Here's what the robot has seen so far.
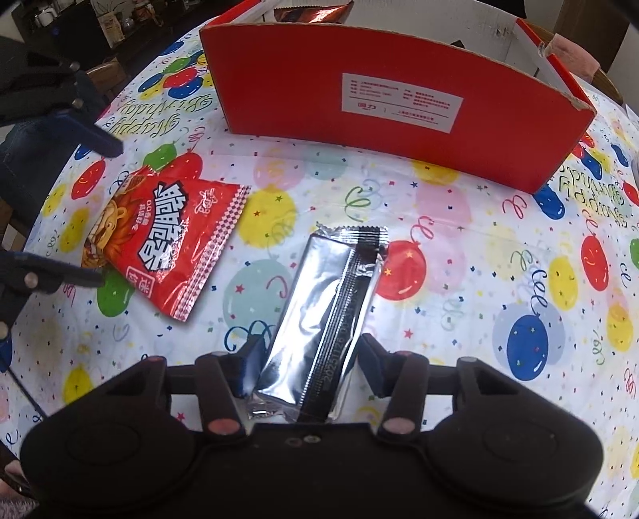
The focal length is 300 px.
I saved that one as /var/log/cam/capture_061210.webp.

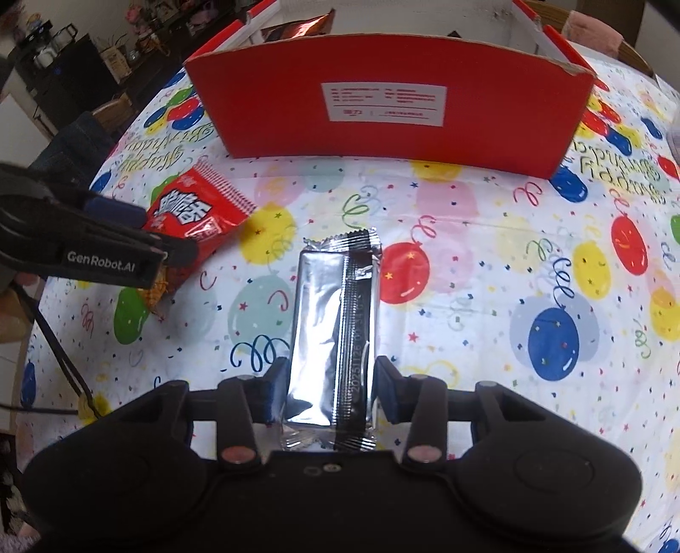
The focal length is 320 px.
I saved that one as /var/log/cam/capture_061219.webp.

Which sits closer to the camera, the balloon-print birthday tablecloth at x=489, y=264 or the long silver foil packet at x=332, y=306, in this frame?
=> the long silver foil packet
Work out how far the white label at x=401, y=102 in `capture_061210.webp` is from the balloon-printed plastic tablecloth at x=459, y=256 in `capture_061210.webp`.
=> around 112 mm
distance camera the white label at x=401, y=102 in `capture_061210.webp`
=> around 171 mm
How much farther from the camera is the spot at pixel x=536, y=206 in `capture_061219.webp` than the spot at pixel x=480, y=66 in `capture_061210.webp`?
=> 72 mm
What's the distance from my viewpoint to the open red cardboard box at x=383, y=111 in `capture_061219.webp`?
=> around 189 mm
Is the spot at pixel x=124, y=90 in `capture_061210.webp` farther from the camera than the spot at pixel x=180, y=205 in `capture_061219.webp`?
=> yep
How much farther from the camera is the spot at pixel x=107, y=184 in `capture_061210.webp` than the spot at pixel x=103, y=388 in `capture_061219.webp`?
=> 41 mm
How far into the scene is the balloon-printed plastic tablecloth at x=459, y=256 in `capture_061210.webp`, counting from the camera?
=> around 186 mm
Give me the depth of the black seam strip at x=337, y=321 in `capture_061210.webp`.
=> around 145 mm
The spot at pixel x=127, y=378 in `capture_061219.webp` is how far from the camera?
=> around 192 mm
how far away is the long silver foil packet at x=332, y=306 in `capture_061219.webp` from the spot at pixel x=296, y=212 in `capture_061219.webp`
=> around 100 mm
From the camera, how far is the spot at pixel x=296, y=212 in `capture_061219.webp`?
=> around 224 mm
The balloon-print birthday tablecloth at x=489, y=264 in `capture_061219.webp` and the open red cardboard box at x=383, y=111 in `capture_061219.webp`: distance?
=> around 124 mm
